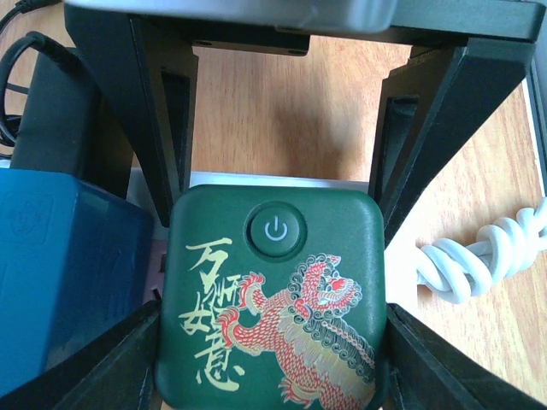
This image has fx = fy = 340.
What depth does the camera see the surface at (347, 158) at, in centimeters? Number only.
18.5
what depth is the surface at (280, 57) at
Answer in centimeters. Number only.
19.8
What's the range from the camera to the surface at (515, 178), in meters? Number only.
0.185
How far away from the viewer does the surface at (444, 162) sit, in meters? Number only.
0.106
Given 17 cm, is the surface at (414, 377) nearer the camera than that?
yes
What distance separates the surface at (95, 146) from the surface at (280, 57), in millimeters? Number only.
128
